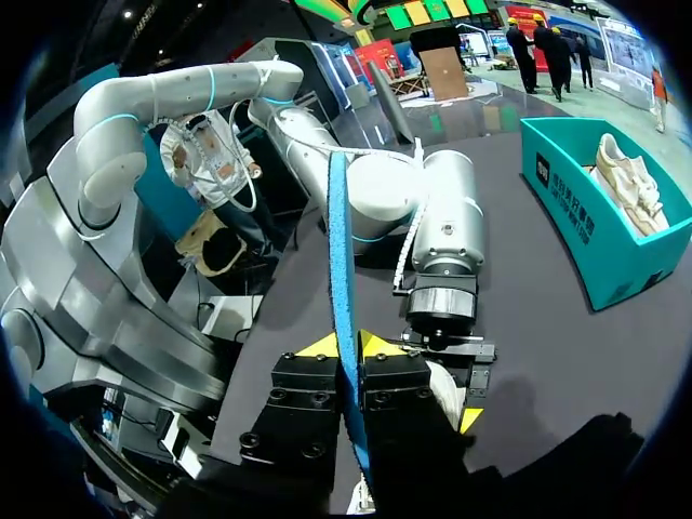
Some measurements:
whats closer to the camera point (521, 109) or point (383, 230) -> point (383, 230)
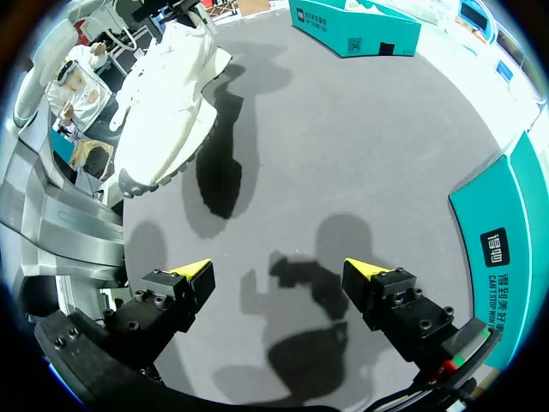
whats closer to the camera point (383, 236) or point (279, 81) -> point (383, 236)
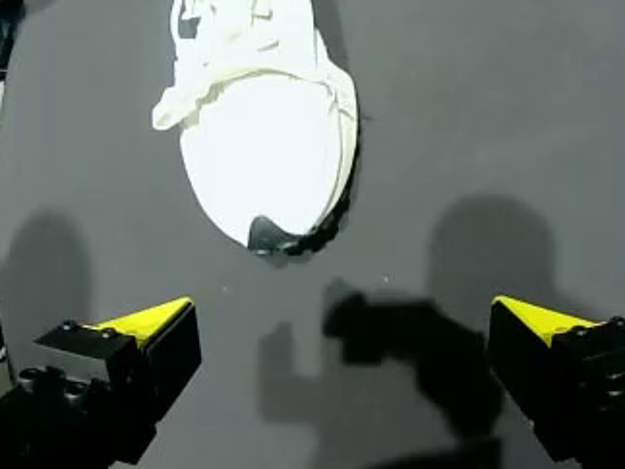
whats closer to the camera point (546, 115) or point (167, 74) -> point (546, 115)
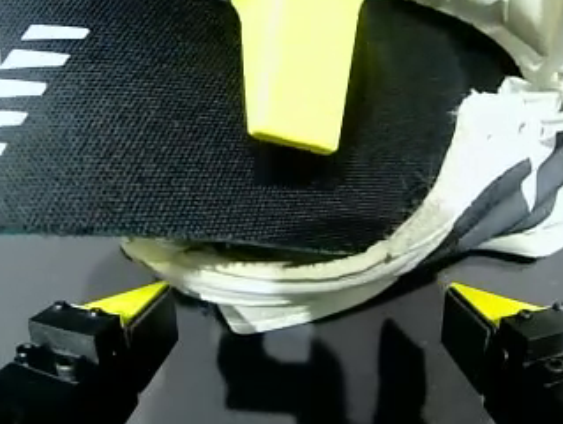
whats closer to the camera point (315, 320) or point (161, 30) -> point (161, 30)
